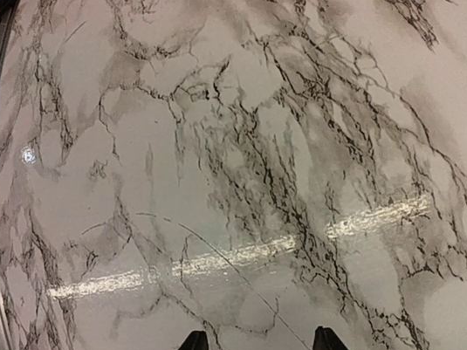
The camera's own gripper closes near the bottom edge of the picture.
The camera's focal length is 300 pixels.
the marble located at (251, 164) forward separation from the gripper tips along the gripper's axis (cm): 9
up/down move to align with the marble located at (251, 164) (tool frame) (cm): up by 3
